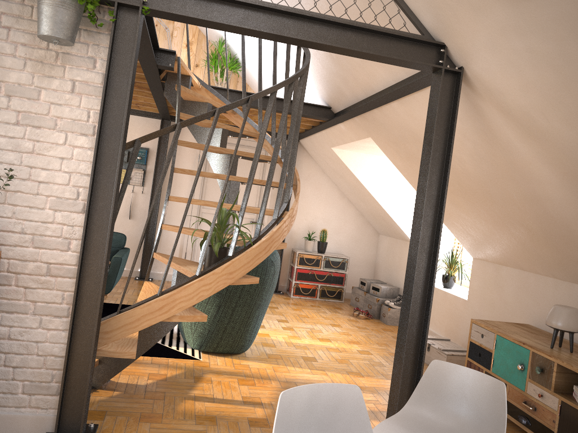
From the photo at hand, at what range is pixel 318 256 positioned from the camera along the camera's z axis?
295 inches

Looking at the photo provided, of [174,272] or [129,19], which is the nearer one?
[129,19]

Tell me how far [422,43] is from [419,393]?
2026 mm

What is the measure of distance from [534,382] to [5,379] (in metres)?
3.33

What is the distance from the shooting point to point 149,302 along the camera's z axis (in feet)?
9.56

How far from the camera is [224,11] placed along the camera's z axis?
282 cm

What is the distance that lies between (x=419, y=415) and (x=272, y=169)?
6.31ft

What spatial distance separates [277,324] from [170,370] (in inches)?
80.0

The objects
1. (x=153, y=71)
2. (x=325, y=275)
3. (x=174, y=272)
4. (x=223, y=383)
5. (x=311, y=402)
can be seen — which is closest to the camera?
(x=311, y=402)

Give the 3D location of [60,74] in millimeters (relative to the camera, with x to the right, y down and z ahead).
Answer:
(-1228, -649, 2690)

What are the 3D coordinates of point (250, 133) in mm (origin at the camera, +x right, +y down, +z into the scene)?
(-362, -580, 4677)

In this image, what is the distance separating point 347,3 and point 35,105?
218 cm

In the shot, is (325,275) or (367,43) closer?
(367,43)

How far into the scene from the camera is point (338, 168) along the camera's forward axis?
7060 millimetres

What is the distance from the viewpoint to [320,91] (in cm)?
533

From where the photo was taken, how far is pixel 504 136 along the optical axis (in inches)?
128

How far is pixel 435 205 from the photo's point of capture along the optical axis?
10.2 ft

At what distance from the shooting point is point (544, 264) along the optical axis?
4172 mm

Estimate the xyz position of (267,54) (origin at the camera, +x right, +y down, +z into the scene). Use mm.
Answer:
(-253, -1641, 5819)

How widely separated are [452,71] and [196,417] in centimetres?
267

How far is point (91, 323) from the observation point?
270 cm

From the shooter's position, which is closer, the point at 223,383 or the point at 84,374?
the point at 84,374

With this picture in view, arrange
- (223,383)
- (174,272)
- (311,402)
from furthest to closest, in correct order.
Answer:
1. (223,383)
2. (174,272)
3. (311,402)
